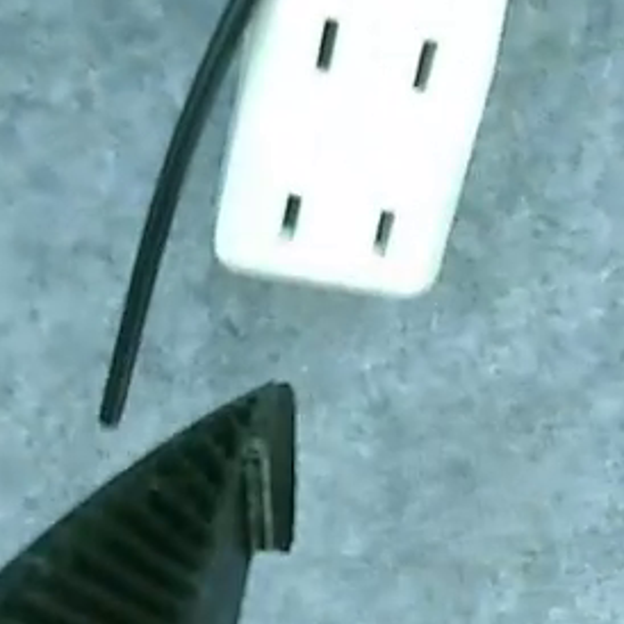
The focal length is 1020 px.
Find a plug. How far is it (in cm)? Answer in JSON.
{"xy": [370, 55], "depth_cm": 12.4}
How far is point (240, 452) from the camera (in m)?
0.113
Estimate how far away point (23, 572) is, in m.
0.093
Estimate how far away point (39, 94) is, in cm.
14.9
